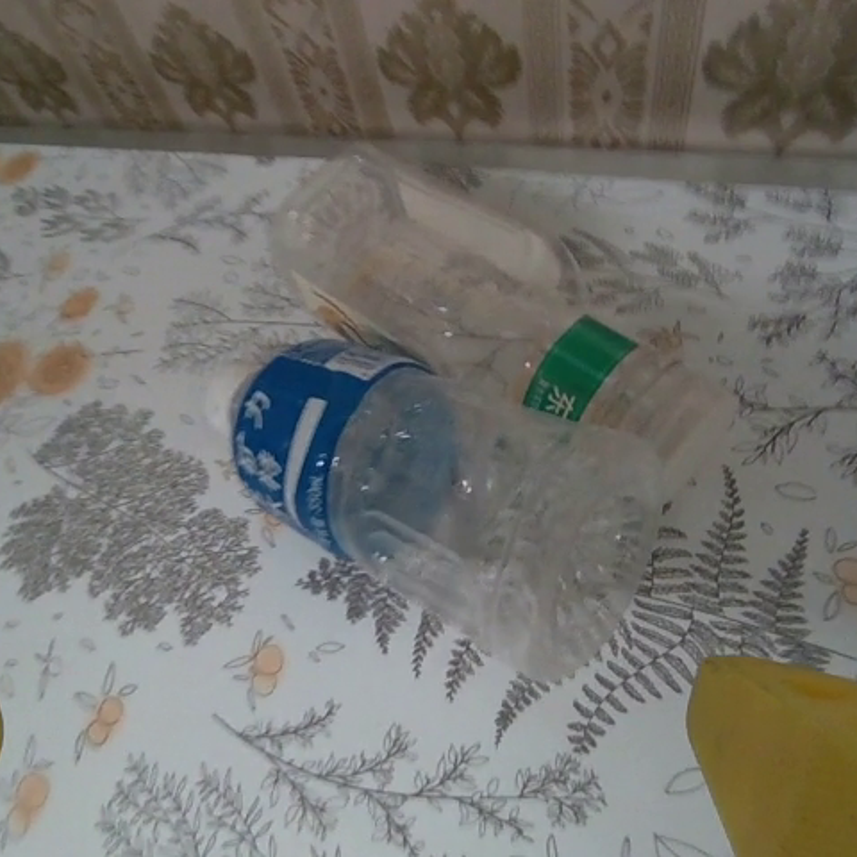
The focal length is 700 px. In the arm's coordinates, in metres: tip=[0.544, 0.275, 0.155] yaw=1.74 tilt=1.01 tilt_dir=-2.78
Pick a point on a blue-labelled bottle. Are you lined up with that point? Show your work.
Blue-labelled bottle: at (506, 516)
Going straight down, the gripper lands at: (476, 775)
Gap right in the picture ≈ 0.021 m
Gap up in the picture ≈ 0.058 m
Picture right, in the arm's axes = (cos(yaw), sin(yaw)) = (cos(1.74), sin(1.74)) = (-0.168, 0.986)
Picture up, in the arm's axes = (-sin(yaw), cos(yaw)) = (-0.986, -0.168)
Move = gap right × picture right + gap up × picture up = 0.021 × (-0.168, 0.986) + 0.058 × (-0.986, -0.168) = (-0.061, 0.011) m
Target = tip + move = (0.544, 0.275) + (-0.061, 0.011) = (0.483, 0.286) m
Distance to move = √((-0.061)² + 0.011²) = 0.062 m
Lined up (within 0.02 m)? 0.062 ≥ 0.02, so no
